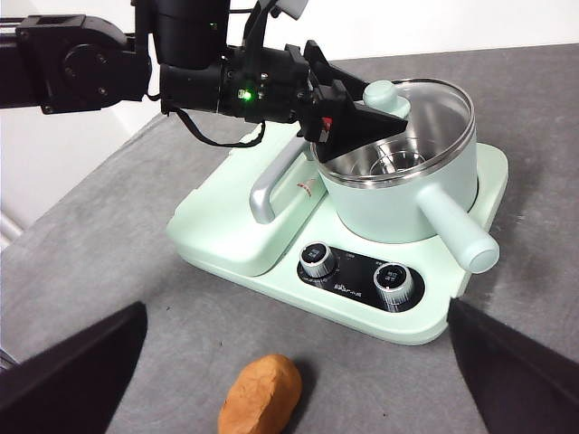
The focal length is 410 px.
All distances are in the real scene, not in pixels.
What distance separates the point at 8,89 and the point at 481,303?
1.430ft

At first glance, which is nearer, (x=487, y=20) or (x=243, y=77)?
(x=243, y=77)

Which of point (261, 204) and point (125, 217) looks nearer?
point (261, 204)

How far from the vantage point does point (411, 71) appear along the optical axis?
745mm

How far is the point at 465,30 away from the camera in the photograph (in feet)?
2.328

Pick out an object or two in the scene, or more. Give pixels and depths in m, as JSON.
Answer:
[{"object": "potato", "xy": [261, 395], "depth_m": 0.362}]

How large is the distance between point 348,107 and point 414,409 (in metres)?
0.267

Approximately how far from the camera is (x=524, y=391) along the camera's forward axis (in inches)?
3.42

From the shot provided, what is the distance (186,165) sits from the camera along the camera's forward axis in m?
0.791

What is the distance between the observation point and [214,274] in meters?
0.511

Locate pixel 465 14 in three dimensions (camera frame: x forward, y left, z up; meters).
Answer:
(0.691, -0.284, 0.341)

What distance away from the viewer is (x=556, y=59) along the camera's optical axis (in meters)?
0.622

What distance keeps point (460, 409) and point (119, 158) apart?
0.836 metres

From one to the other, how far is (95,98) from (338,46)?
0.662 m

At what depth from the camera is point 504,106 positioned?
0.588 meters

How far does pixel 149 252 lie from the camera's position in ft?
2.098

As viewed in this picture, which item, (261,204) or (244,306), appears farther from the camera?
(244,306)

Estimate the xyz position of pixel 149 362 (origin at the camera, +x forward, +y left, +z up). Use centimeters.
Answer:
(48.9, 17.5, -17.5)
